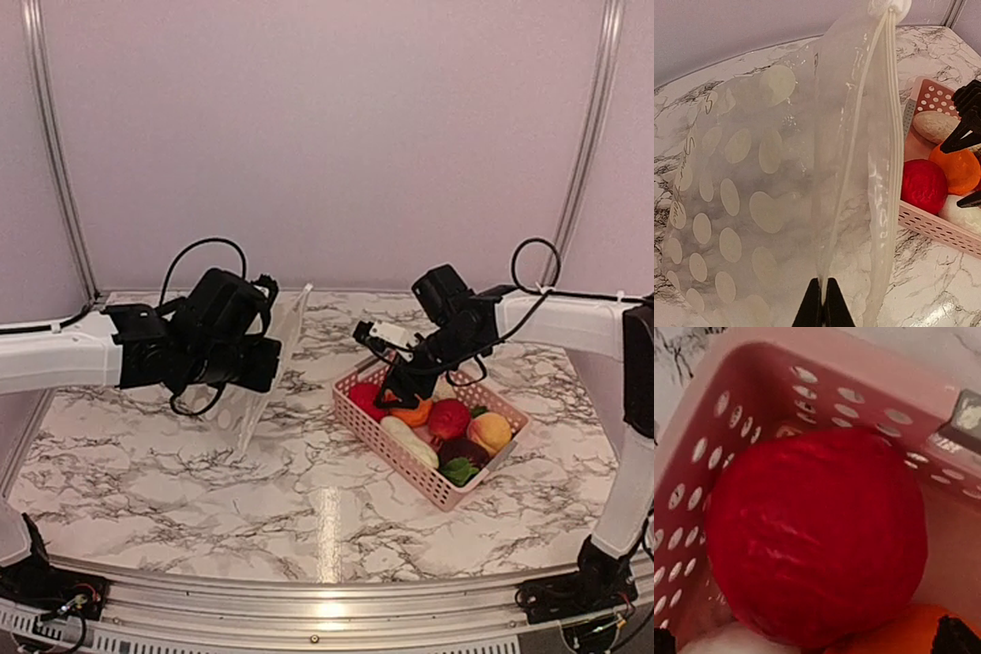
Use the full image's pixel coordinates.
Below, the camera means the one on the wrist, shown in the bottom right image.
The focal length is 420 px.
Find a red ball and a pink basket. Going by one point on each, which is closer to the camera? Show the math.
Red ball: pixel (817, 536), depth ~ 10.8 cm
Pink basket: pixel (690, 503), depth ~ 13.3 cm
Comparison: 10.8 < 13.3
Closer: red ball
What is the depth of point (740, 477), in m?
0.118
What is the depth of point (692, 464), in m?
0.117
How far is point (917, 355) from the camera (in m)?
0.190
